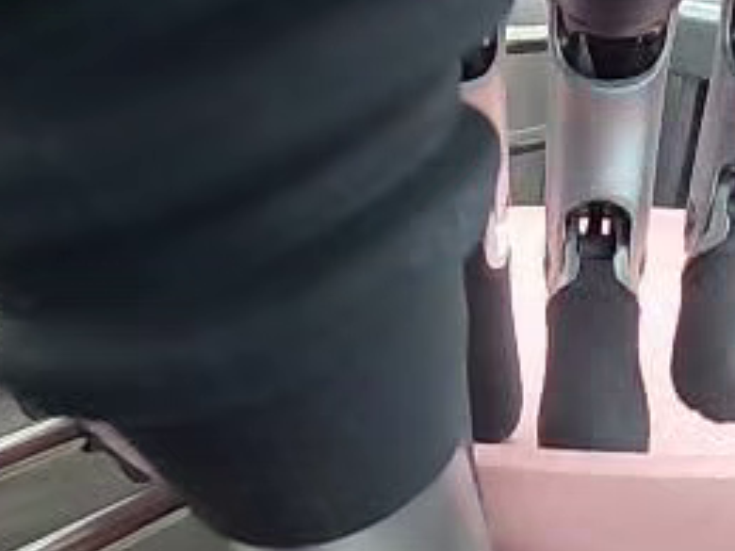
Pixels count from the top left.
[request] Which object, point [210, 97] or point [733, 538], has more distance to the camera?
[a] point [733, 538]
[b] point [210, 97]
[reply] a
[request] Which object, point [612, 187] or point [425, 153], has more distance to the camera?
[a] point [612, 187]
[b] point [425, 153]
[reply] a
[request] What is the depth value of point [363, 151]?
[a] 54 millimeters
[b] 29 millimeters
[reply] a
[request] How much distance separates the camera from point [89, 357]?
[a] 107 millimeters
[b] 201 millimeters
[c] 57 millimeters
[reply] c
